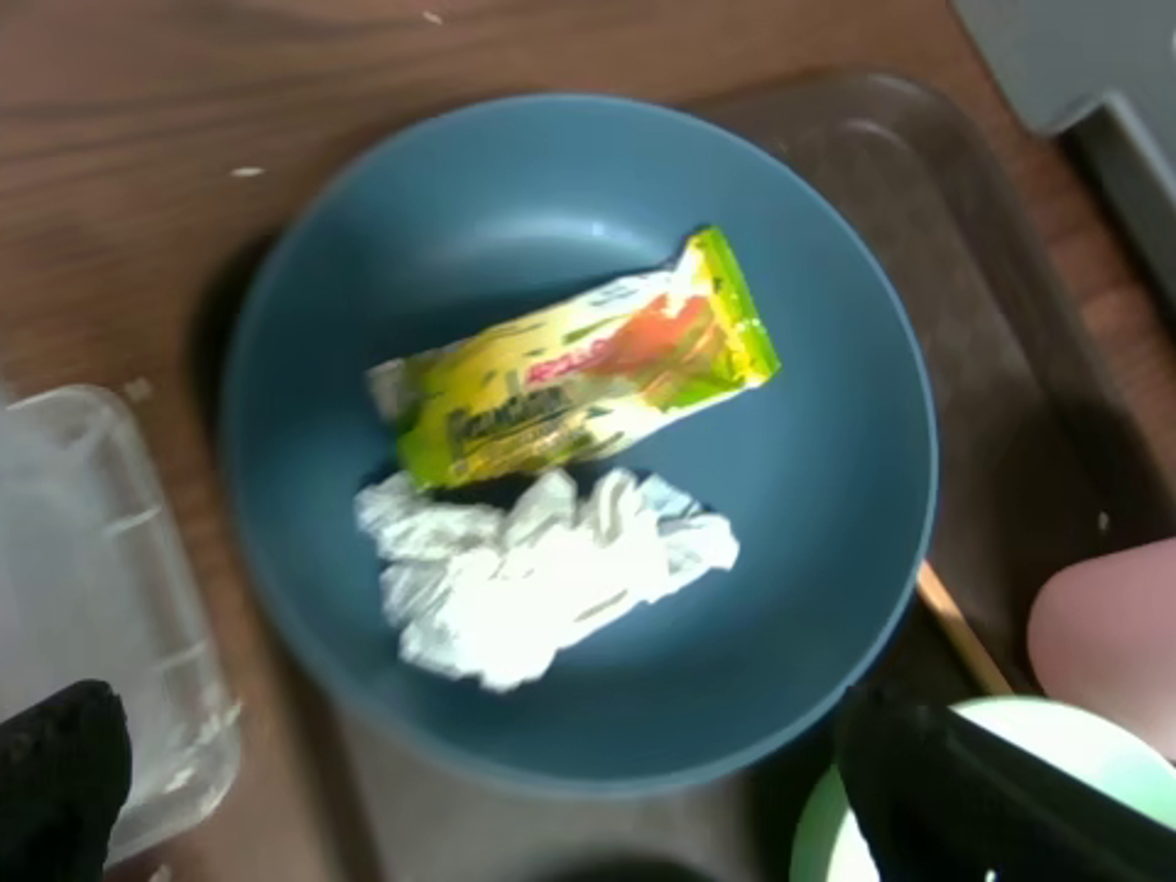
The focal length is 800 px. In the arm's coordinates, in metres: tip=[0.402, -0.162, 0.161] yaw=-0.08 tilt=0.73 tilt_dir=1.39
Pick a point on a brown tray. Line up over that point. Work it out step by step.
Brown tray: pixel (1054, 498)
Spot straight below the gripper: (432, 685)
Offset right in the picture ≈ 0.222 m
Offset up in the picture ≈ 0.064 m
Picture right, in the arm's axes = (cos(yaw), sin(yaw)) = (cos(-0.08), sin(-0.08)) = (0.997, -0.080)
Picture up, in the arm's axes = (-sin(yaw), cos(yaw)) = (0.080, 0.997)
Move = offset right * picture right + offset up * picture up = 0.222 * (0.997, -0.080) + 0.064 * (0.080, 0.997) = (0.226, 0.046) m
Goal = tip + move = (0.402, -0.162) + (0.226, 0.046) = (0.628, -0.116) m
Length of the move = sqrt(0.226^2 + 0.046^2) = 0.231 m
Lined up to begin with (within 0.02 m)? 0.231 >= 0.02, so no
